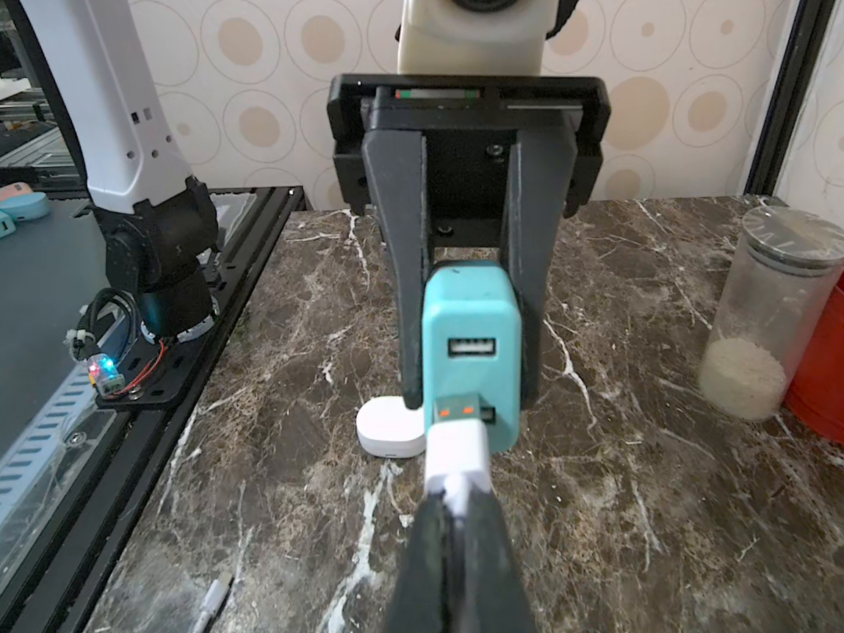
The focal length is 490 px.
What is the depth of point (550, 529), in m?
0.338
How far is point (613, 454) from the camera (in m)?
0.385
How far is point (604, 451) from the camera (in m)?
0.387
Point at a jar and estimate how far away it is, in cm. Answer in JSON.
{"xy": [795, 250], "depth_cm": 33.0}
